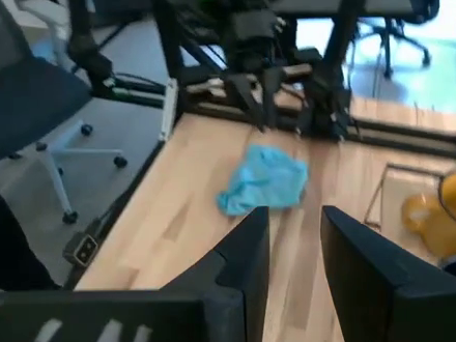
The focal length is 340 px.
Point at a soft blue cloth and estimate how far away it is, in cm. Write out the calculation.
Pixel: (268, 178)
Edge pixels: (234, 172), (296, 204)
Size in the image = sqrt((296 - 234)^2 + (204 - 172)^2) = 70 px
Actual size: about 14.2 cm
Distance from the camera = focal length * actual size / size in the image = 340 * 14.2 / 70 = 69.0 cm
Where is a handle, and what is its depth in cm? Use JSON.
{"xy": [421, 204], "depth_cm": 44.8}
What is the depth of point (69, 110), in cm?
144.1
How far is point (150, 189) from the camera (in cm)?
73.0
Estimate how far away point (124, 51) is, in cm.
272.8
